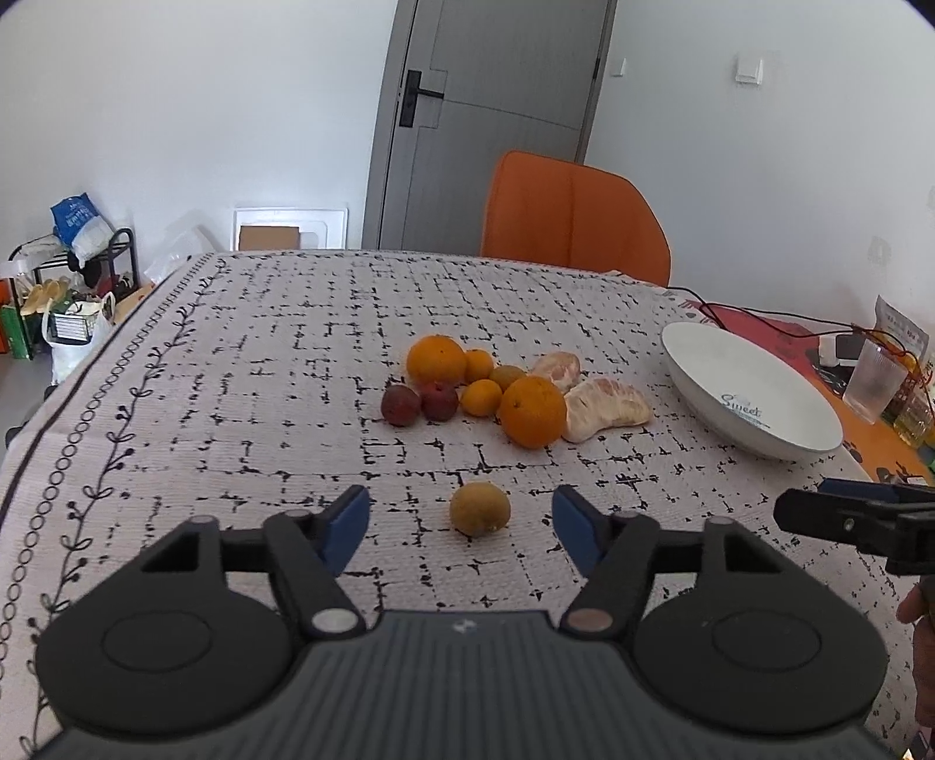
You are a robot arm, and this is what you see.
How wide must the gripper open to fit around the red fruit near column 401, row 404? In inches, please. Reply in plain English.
A grasp on the red fruit near column 401, row 404 requires a jaw opening of about 0.9in.
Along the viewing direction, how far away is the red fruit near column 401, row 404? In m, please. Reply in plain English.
From the lens, the red fruit near column 401, row 404 is about 0.251m away.
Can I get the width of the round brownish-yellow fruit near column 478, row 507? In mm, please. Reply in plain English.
The real width of the round brownish-yellow fruit near column 478, row 507 is roughly 28mm.
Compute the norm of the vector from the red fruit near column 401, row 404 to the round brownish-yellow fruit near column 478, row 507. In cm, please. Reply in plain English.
Going straight from the red fruit near column 401, row 404 to the round brownish-yellow fruit near column 478, row 507 covers 8.5cm.
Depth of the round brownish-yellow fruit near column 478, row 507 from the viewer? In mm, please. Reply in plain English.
The distance between the lens and the round brownish-yellow fruit near column 478, row 507 is 193mm.
